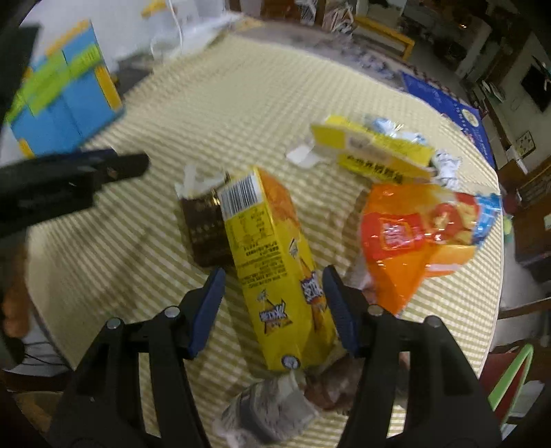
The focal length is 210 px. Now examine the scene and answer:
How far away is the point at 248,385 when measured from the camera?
0.138 m

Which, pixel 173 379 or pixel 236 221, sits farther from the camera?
pixel 236 221

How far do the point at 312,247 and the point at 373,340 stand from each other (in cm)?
12.7

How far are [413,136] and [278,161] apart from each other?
16.9 centimetres

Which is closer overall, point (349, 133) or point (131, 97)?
point (349, 133)

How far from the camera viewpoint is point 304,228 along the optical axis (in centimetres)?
19.2

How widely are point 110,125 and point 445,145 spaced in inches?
21.25

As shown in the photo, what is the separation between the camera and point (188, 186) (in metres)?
0.199

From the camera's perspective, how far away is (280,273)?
11.7 cm

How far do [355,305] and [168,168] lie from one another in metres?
0.218

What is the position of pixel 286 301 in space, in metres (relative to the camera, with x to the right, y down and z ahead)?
(0.007, 0.048, 0.114)

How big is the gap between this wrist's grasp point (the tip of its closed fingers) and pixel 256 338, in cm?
7.2

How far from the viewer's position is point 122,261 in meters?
0.169

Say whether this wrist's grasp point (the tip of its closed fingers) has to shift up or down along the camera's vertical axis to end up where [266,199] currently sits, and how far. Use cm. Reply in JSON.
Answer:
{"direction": "up", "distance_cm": 4.7}

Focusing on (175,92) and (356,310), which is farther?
(175,92)

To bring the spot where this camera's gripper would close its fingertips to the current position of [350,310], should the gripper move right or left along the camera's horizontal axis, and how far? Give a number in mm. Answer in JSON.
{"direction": "right", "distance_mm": 31}

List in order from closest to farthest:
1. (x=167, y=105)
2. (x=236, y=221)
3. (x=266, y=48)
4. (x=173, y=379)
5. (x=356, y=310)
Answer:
1. (x=173, y=379)
2. (x=356, y=310)
3. (x=236, y=221)
4. (x=167, y=105)
5. (x=266, y=48)

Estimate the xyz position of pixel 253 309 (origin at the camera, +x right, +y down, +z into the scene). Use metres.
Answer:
(-0.012, 0.057, 0.121)

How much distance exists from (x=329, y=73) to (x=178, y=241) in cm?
34.1

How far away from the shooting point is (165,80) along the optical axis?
26.1 cm

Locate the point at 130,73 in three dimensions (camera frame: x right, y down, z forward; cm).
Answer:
(-28.7, -28.6, 27.8)

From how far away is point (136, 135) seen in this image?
226 mm

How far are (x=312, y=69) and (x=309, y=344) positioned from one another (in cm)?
37.9

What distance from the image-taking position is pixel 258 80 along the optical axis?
27.0 cm

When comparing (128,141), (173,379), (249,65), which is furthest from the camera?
(249,65)

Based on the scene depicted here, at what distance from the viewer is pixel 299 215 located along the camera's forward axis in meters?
0.197

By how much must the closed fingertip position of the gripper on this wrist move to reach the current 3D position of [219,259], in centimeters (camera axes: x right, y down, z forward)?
(-4.4, -0.2, 3.4)
